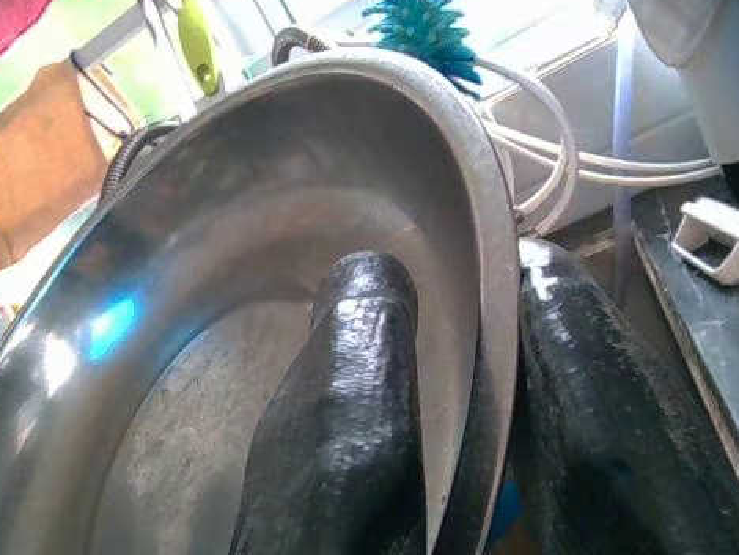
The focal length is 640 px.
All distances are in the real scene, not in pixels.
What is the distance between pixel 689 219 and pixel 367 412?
13.62 inches

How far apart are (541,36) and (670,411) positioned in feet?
1.793

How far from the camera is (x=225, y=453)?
6.85 inches

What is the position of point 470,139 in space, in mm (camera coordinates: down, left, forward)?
(-23, -17, 105)

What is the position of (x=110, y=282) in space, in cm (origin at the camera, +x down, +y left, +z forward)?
(0.2, 9.0, 22.1)

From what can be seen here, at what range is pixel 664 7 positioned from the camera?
335 mm

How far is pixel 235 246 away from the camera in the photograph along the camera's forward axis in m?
0.206

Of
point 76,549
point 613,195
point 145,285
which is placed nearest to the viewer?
point 76,549

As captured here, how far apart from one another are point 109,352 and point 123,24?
479 mm

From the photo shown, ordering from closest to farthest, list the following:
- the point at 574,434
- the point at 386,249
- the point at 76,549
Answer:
the point at 574,434 → the point at 386,249 → the point at 76,549

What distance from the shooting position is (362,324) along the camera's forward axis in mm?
73

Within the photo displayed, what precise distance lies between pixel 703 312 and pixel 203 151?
0.237 meters

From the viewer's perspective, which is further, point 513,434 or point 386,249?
point 386,249

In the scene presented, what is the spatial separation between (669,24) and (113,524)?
355mm

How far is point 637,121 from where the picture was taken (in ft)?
1.526

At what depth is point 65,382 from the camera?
0.214 m

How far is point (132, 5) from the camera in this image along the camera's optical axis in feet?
1.912

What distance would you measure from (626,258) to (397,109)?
0.358 metres

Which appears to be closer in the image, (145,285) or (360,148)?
(360,148)

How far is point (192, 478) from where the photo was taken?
7.03 inches

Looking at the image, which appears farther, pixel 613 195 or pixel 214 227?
pixel 613 195

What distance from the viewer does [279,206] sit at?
0.194m

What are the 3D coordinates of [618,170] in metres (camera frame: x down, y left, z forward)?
(-0.075, -0.174, 0.432)
